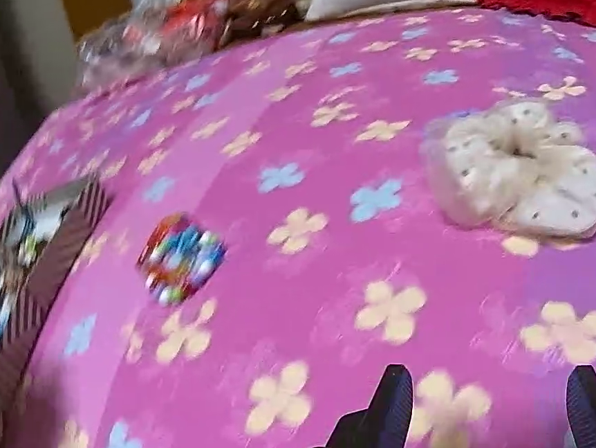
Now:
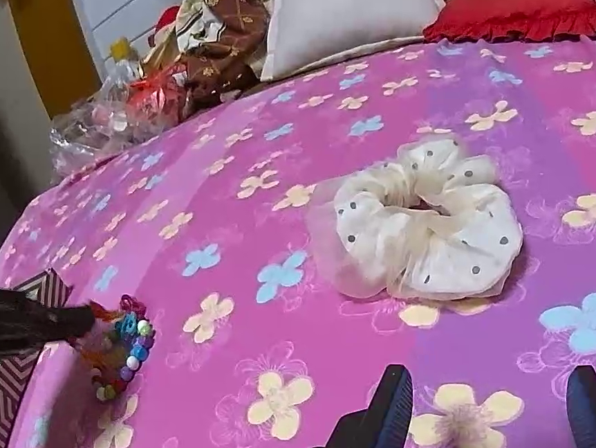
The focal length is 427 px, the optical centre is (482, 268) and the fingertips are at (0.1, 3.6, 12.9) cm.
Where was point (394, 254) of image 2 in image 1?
[504, 191]
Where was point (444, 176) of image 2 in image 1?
[541, 134]
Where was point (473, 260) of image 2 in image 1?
[572, 205]
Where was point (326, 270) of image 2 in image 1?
[440, 197]
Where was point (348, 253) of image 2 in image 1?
[462, 185]
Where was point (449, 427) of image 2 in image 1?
[555, 335]
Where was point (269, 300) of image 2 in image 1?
[367, 219]
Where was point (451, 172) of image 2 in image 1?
[546, 132]
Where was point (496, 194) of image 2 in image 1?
[590, 156]
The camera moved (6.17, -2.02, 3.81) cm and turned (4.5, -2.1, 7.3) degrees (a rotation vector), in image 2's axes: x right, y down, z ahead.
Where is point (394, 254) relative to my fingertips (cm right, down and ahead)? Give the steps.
In image 1: (504, 191)
Lens distortion: small
Without the rotation = (504, 191) rotated by (-4.5, 2.1, -7.3) degrees = (512, 222)
Shift in x = 512 − 394 = 118 px
Pixels from centre = 512 − 482 = 30 px
Depth = (focal length × move right − pixels from centre × move ahead) ÷ shift = (427 × 6.17 − 30 × 3.81) ÷ 118 = (2634.59 − 114.3) ÷ 118 = 2520.29 ÷ 118 = 21.4 cm
Right of the camera = (x − centre x) × depth ÷ focal length = (394 − 482) × 21.4 ÷ 427 = -4.4 cm
Down from the camera = (y − centre y) × depth ÷ focal length = (254 − 268) × 21.4 ÷ 427 = -0.7 cm
From the fingertips = (right, down, depth) − fingertips = (-4.4, -0.7, 21.4) − (0.1, 3.6, 12.9) = (-4.5, -4.3, 8.5) cm
Between the fingers? no
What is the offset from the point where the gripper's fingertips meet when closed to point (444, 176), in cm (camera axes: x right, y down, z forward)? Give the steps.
In image 1: (541, 134)
Lens distortion: small
Without the rotation = (541, 134) rotated by (-4.5, 2.1, -7.3) degrees = (540, 162)
Shift in x = 540 − 444 = 96 px
Pixels from centre = 540 − 482 = 58 px
Depth = (focal length × move right − pixels from centre × move ahead) ÷ shift = (427 × 6.17 − 58 × 3.81) ÷ 96 = (2634.59 − 220.98) ÷ 96 = 2413.61 ÷ 96 = 25.1 cm
Right of the camera = (x − centre x) × depth ÷ focal length = (444 − 482) × 25.1 ÷ 427 = -2.2 cm
Down from the camera = (y − centre y) × depth ÷ focal length = (176 − 268) × 25.1 ÷ 427 = -5.4 cm
From the fingertips = (right, down, depth) − fingertips = (-2.2, -5.4, 25.1) − (0.1, 3.6, 12.9) = (-2.3, -9.0, 12.2) cm
Between the fingers? no
